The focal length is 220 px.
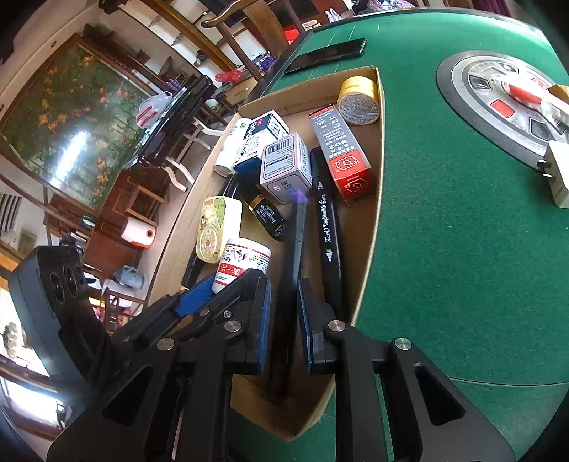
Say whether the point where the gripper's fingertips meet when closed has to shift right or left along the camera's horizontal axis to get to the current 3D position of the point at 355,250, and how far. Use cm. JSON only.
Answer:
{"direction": "right", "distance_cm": 4.6}

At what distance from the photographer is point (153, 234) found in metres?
2.195

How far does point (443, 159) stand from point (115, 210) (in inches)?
108.67

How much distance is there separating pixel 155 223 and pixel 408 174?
2.636 meters

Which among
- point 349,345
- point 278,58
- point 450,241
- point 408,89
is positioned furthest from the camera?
point 278,58

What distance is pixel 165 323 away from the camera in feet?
0.462

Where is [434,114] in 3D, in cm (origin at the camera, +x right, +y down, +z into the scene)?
(13.2, -10.2, 13.6)

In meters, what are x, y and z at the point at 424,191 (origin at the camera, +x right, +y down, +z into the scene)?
(0.096, -0.028, 0.123)

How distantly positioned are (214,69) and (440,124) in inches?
118.73

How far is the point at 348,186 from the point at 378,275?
0.058 meters

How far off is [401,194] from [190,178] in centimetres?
177.3

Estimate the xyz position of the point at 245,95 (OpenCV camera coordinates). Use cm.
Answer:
(-39.1, -147.3, 200.5)

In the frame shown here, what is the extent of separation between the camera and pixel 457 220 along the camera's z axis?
0.103 m

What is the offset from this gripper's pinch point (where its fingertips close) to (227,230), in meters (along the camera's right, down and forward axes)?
(-0.046, -0.038, 0.046)

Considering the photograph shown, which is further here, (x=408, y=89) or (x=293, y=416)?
(x=408, y=89)

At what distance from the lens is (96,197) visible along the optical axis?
1899 mm

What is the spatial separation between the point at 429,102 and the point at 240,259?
214 mm

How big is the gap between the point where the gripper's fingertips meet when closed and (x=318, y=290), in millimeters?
23

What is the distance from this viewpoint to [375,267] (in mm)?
125

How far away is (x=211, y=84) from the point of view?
1.387 meters

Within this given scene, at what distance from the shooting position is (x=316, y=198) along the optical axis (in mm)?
146

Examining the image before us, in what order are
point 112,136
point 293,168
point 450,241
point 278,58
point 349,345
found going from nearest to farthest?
point 349,345 → point 450,241 → point 293,168 → point 278,58 → point 112,136

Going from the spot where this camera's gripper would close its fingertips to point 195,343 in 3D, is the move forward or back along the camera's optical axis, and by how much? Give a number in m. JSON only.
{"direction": "back", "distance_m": 0.056}

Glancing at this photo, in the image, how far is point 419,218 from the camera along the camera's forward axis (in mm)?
119

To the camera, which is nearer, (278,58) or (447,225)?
(447,225)

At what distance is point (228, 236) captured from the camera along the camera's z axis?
177 mm
